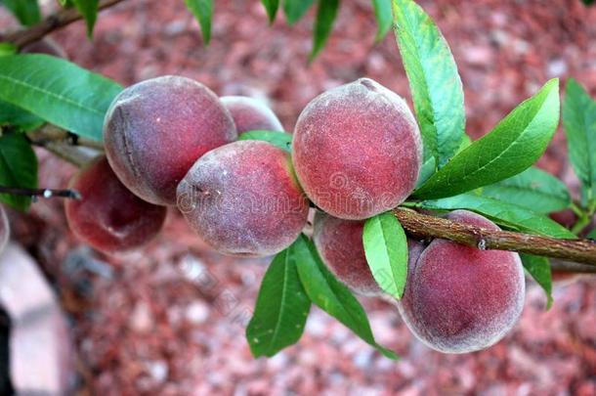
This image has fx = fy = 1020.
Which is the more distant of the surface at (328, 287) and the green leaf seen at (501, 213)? the surface at (328, 287)
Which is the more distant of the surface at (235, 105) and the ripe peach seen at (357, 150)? the surface at (235, 105)
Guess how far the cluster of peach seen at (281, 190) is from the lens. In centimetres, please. 49.6 cm
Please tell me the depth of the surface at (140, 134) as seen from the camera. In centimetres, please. 50.9 cm
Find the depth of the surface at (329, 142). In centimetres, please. 47.5 cm
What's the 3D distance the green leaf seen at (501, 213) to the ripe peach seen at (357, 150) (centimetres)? 7.5 cm
